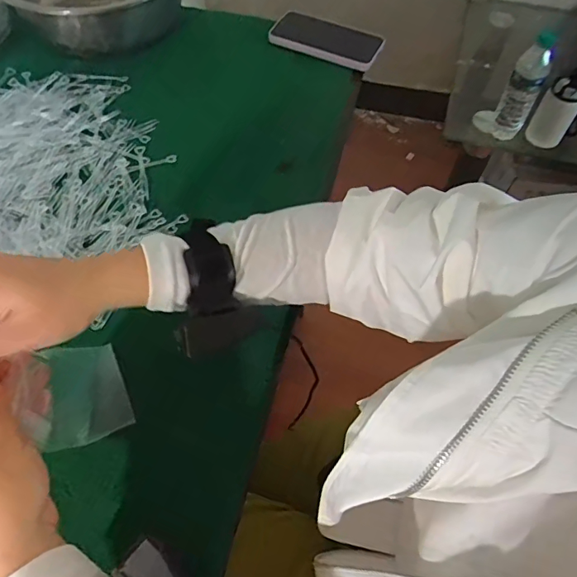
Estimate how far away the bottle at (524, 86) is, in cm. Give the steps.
Endpoints: (550, 31), (498, 139)
Physical size: about 25.4 cm
Size in the image = sqrt((550 - 498)^2 + (139 - 31)^2) = 120 px
Focal length: about 480 px
Depth = focal length * physical size / size in the image = 480 * 25.4 / 120 = 101.6 cm
